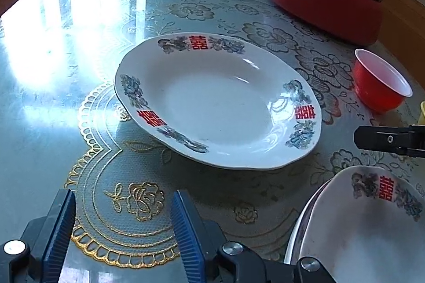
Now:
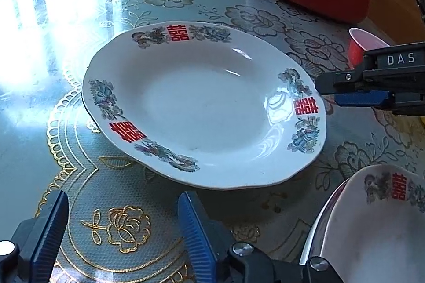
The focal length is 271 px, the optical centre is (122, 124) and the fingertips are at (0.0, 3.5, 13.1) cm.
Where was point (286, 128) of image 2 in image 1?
[285, 129]
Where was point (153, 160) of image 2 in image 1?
[172, 141]
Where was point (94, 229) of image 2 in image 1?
[116, 199]
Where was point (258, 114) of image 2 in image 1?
[263, 116]
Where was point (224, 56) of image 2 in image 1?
[236, 66]
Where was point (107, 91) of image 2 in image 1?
[135, 85]
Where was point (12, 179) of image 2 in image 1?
[45, 154]
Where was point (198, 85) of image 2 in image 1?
[213, 88]
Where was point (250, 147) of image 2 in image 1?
[255, 142]
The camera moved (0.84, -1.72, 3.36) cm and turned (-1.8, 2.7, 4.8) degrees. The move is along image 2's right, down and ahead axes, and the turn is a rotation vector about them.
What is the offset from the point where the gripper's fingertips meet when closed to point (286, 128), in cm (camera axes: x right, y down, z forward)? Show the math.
In image 1: (285, 129)
Lens distortion: too large to triangulate
Depth ≈ 18.3 cm
Right of the camera ≈ 12.8 cm
Down from the camera ≈ 0.3 cm
Offset = (right, down, depth) − fingertips = (12.8, 0.3, 18.3) − (0.0, 3.5, 13.1) = (12.8, -3.2, 5.2) cm
Is that point where the fingertips would close? no
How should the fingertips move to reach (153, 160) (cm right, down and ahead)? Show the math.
In image 1: (172, 141)
Lens distortion: small
Without the rotation = (172, 141) rotated by (1.8, -2.7, -4.8) degrees = (160, 129)
Parallax in y = 129 − 160 = -31 px
Pixels from centre = 129 − 124 = 5 px
Depth = (focal length × move down − pixels from centre × move ahead) ÷ parallax = (271 × (-1.72) − 5 × 3.36) ÷ (-31) = (-466.12 − 16.8) ÷ (-31) = -482.92 ÷ (-31) = 15.6 cm
Right of the camera = (x − centre x) × depth ÷ focal length = (153 − 122) × 15.6 ÷ 271 = 1.8 cm
Down from the camera = (y − centre y) × depth ÷ focal length = (160 − 124) × 15.6 ÷ 271 = 2.1 cm
Offset = (right, down, depth) − fingertips = (1.8, 2.1, 15.6) − (0.0, 3.5, 13.1) = (1.8, -1.4, 2.5) cm
Is that point where the fingertips would close? no
